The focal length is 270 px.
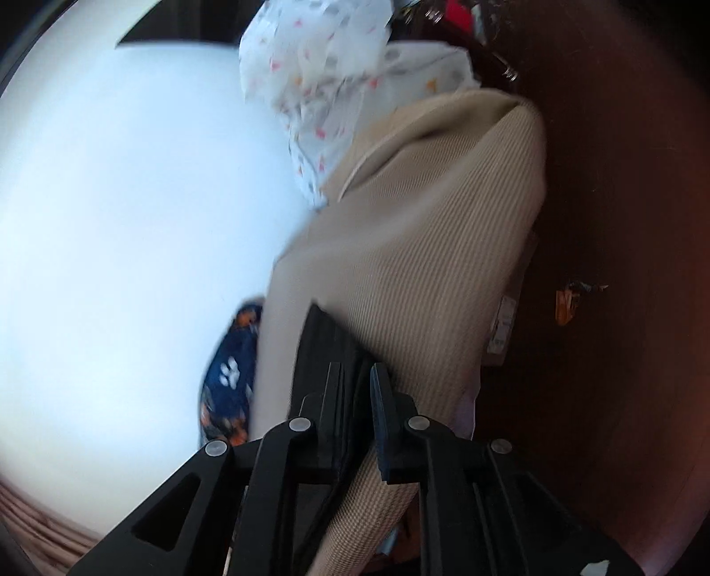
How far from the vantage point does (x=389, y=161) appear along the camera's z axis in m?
0.365

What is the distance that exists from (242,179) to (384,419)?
0.833 m

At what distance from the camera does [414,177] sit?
11.27 inches

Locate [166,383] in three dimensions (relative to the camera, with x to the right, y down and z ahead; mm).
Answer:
(-592, 265, 698)

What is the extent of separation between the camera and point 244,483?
64mm

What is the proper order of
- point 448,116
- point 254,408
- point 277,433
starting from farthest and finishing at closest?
point 254,408 > point 448,116 > point 277,433

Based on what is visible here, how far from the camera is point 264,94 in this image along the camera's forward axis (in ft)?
1.907

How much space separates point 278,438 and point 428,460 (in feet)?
0.142

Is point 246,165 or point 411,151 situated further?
point 246,165

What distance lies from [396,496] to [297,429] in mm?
66

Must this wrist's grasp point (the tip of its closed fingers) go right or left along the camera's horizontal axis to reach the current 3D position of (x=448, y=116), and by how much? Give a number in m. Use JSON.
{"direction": "right", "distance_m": 0.121}

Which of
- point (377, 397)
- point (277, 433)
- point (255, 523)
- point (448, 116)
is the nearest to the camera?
point (255, 523)

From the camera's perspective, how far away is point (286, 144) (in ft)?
2.480

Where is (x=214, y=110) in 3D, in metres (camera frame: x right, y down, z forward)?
(-0.449, -0.617, 0.649)

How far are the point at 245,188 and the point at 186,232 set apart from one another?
0.222 meters

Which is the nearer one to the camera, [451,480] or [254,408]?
[451,480]

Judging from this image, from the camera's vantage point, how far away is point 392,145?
35.1 centimetres

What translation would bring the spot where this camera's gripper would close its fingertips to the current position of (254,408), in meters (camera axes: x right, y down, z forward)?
(-0.245, 0.234, 0.482)

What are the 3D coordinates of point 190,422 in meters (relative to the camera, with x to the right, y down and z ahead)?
(-0.541, 0.409, 0.734)

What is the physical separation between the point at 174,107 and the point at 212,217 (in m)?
0.449

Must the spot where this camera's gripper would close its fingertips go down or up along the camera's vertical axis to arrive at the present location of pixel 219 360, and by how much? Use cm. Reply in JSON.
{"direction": "down", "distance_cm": 13.4}

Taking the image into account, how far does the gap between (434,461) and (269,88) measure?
82.8 centimetres

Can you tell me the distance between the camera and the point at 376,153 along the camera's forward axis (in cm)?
38.0

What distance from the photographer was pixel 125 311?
62.9 cm

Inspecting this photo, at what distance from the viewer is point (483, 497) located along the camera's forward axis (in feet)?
0.182

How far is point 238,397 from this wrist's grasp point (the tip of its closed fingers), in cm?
63.4

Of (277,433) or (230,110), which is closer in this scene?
(277,433)
